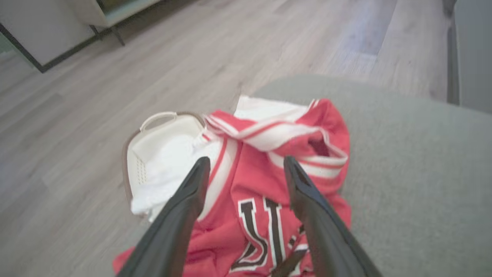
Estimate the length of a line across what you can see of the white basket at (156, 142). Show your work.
Real span ~ 25.9 cm
Opposite edges: (123, 177), (187, 112)
Span in pixels = sqrt((187 - 123)**2 + (177 - 112)**2) = 91 px
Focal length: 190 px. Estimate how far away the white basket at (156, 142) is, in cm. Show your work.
Distance = focal length * real span / span in pixels = 190 * 25.9 / 91 = 54.1 cm
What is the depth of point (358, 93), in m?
0.243
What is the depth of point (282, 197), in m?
0.133
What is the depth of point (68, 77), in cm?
117.6
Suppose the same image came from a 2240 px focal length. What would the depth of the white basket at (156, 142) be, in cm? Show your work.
Distance = focal length * real span / span in pixels = 2240 * 25.9 / 91 = 637.5 cm
